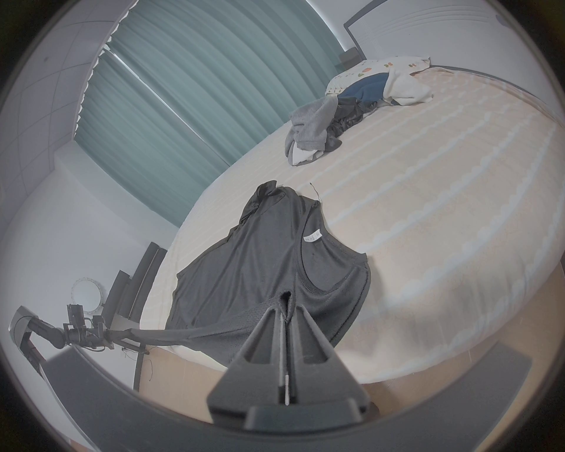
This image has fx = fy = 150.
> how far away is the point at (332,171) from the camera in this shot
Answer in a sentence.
The distance between the camera and the point at (332,171) comes out to 0.340 m.
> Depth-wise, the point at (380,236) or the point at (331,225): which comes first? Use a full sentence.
Between the point at (380,236) and the point at (331,225), the one that comes first in depth is the point at (380,236).
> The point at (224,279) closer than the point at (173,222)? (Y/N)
Y
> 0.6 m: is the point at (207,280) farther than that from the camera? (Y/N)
N
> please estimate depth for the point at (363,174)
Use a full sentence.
The point at (363,174) has a depth from the camera of 0.271 m.
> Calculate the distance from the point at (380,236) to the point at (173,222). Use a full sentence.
In the real scene, the point at (380,236) and the point at (173,222) are separated by 2.861 m, point to point.
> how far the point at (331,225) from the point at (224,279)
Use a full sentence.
distance from the point at (331,225) to the point at (224,279) is roughly 0.268 m
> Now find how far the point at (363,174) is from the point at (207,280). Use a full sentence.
The segment joining the point at (207,280) and the point at (363,174) has a length of 0.464 m.
